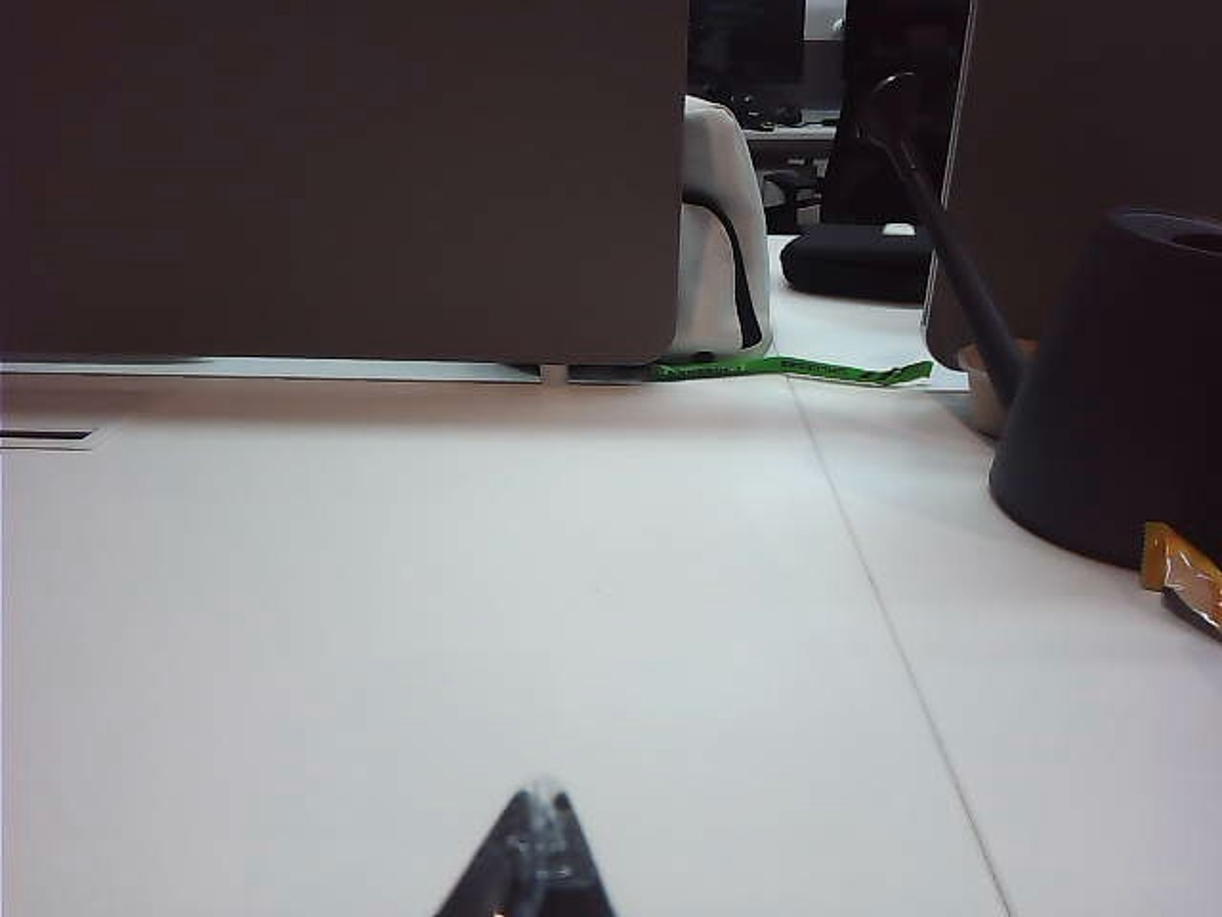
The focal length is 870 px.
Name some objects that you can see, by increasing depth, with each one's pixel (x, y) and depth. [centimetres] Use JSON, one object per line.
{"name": "orange snack wrapper", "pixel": [1171, 564], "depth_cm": 43.9}
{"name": "black conical container", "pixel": [1114, 425], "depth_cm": 46.3}
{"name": "dark desk divider panel", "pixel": [1074, 111], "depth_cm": 63.0}
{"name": "beige bowl", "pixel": [988, 415], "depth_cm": 64.9}
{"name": "dark desk divider panel", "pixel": [487, 180], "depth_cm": 66.1}
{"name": "light grey backpack", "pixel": [724, 262], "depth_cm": 76.7}
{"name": "green lanyard", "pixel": [774, 363], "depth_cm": 78.3}
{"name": "black pouch", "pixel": [844, 260], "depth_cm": 102.3}

